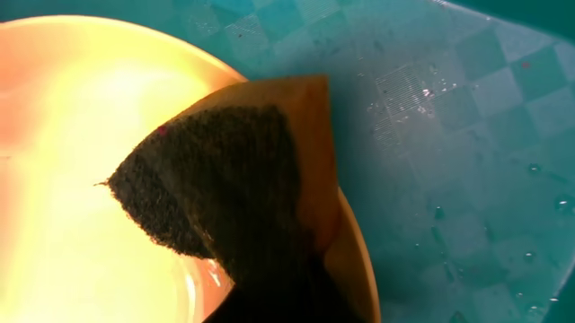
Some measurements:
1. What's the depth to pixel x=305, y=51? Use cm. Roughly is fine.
9 cm
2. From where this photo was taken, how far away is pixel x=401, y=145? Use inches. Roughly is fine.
4 in
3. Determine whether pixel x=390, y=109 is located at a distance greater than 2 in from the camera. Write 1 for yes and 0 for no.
1
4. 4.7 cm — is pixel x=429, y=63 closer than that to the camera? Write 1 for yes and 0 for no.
0
